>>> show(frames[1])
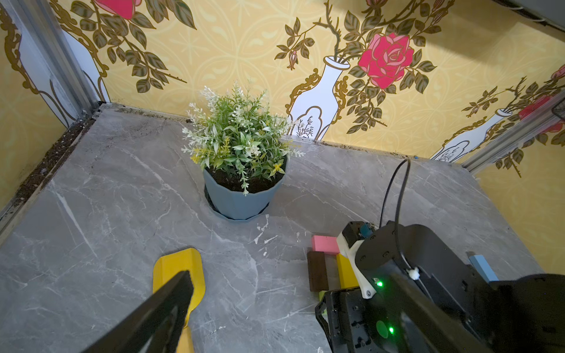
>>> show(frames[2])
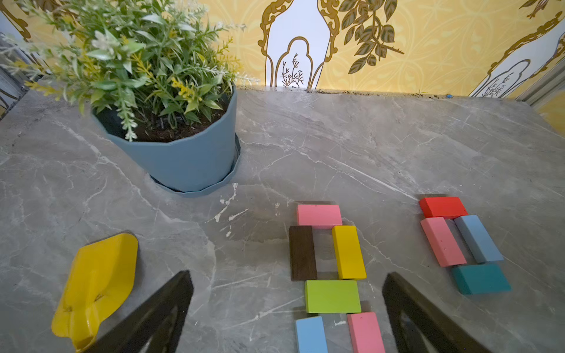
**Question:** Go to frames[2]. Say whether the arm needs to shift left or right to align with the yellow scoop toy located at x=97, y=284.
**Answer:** left

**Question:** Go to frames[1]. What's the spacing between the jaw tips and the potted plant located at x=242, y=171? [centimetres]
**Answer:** 16.6

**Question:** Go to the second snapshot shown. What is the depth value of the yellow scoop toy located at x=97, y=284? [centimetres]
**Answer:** 19.4

